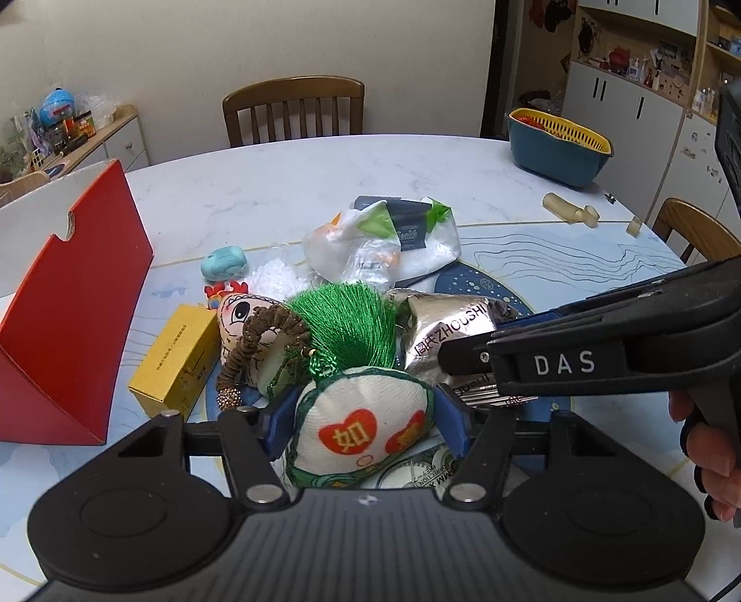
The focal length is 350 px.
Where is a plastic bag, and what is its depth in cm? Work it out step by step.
Pixel: (359, 245)
Edge pixels: (315, 270), (398, 238)
Span in the image = sqrt((398 - 315)^2 + (270 - 238)^2) = 89 px
Actual span: about 6.6 cm
Distance from the camera = focal length * actual span / span in the image = 350 * 6.6 / 89 = 26.0 cm
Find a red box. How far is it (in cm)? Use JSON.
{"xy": [91, 274], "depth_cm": 18.5}
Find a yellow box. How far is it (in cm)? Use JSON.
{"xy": [173, 373], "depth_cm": 17.3}
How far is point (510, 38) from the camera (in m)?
2.103
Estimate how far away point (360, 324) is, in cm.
18.6
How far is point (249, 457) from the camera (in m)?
0.072
